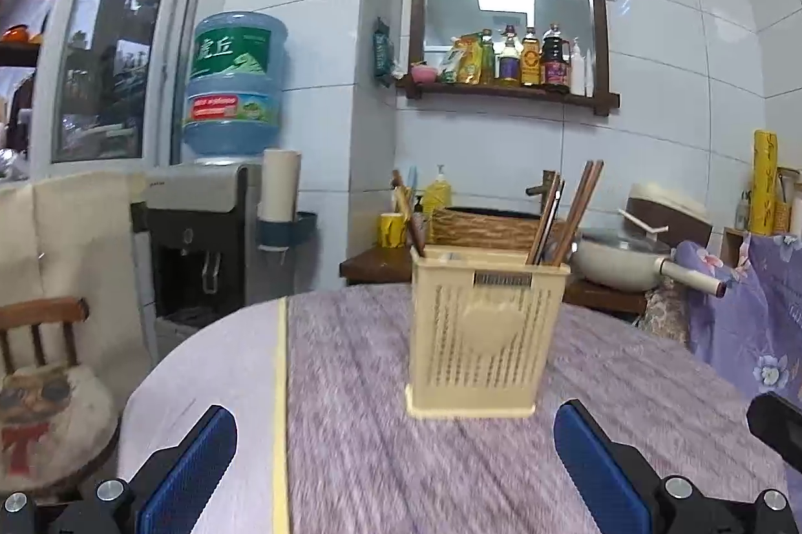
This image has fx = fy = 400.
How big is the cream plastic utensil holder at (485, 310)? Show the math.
True span ≈ 16.8 cm
Edge pixels: (483, 417), (491, 250)
Span in pixels = sqrt((491 - 483)^2 + (417 - 250)^2) = 167 px
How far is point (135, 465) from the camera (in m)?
0.25
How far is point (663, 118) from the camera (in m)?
1.07
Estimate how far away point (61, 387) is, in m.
0.48
